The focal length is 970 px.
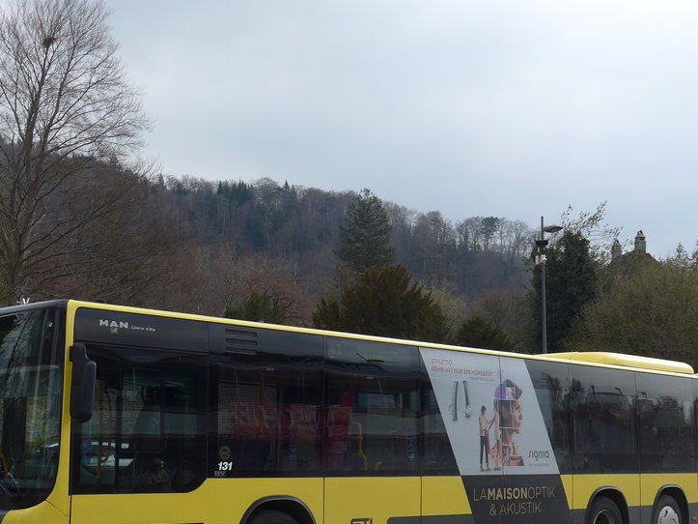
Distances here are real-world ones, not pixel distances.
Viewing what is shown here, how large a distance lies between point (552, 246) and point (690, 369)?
134 feet

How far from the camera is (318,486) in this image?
32.7 ft

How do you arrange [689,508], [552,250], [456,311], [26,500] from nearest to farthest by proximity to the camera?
[26,500] → [689,508] → [552,250] → [456,311]

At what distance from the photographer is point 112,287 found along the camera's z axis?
126ft

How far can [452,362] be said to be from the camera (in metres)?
11.8

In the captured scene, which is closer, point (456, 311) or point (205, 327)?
point (205, 327)

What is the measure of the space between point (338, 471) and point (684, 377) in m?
7.67

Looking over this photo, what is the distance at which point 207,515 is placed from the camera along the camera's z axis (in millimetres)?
8975

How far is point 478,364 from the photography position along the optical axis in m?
12.2

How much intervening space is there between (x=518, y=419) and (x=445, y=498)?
179 centimetres

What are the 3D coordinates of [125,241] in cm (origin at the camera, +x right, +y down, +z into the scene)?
(-891, -82, 3884)

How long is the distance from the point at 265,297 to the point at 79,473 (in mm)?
52319

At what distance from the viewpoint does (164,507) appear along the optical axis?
8700mm

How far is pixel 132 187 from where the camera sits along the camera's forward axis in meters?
37.1

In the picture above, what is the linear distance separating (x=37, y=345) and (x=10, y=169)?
29422 millimetres

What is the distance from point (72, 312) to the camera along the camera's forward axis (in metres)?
8.49

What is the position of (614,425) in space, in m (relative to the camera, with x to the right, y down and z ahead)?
(3.82, 2.35, 13.94)

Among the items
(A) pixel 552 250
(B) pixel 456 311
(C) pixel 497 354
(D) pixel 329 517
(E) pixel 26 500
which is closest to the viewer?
(E) pixel 26 500

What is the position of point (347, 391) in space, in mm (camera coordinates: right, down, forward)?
(-21, 1400, 10524)

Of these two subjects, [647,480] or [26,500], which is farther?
[647,480]

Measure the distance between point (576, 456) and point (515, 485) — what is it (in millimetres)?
1425

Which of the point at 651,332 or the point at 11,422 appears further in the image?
the point at 651,332

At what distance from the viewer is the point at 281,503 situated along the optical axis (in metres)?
9.70
